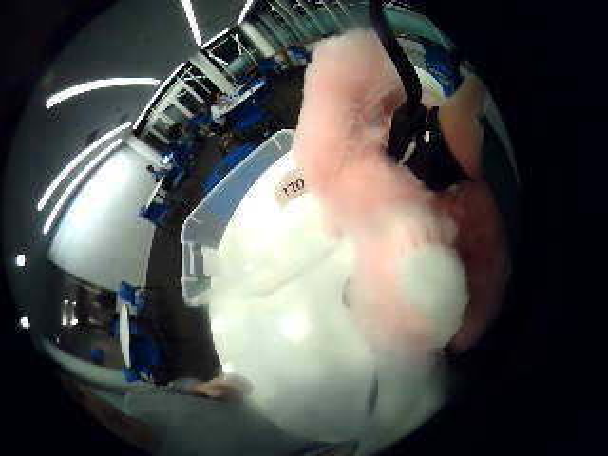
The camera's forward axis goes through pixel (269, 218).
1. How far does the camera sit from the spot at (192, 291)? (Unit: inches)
~12.4 in.
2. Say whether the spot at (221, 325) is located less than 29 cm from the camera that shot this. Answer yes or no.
No.
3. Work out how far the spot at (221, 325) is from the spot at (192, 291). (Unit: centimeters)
~18.9 cm.
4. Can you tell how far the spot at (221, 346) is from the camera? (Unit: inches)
~14.1 in.
